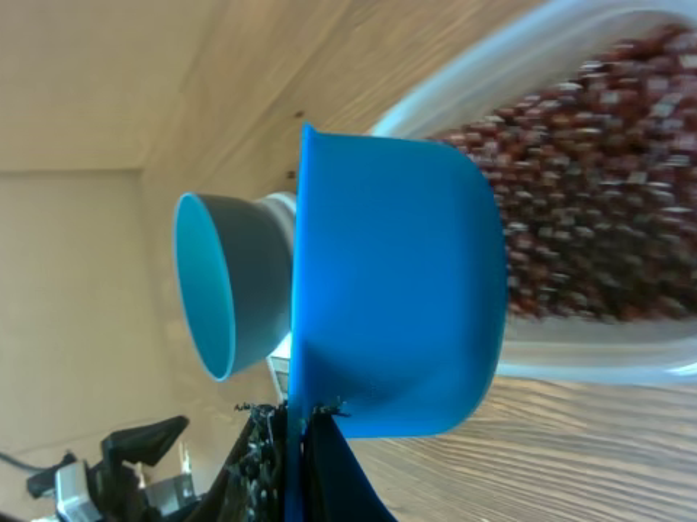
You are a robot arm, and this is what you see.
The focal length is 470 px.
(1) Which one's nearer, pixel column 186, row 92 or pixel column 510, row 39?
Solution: pixel column 510, row 39
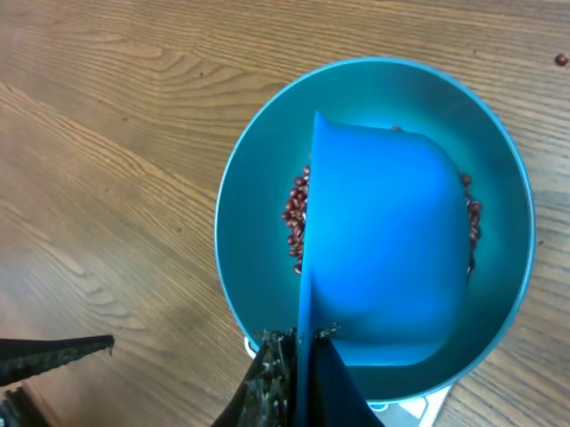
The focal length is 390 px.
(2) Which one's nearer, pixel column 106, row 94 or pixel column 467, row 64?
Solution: pixel column 467, row 64
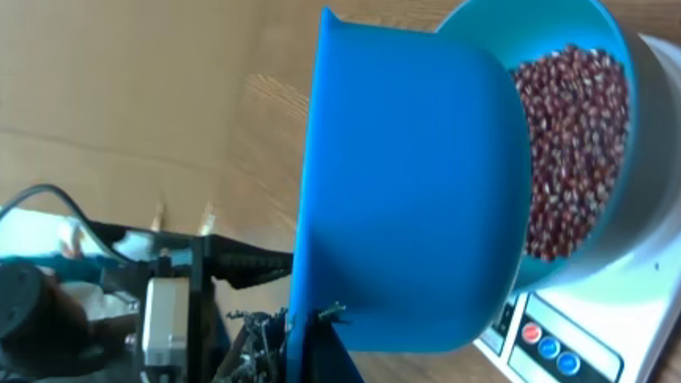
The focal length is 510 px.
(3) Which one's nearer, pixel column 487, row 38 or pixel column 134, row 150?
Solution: pixel column 487, row 38
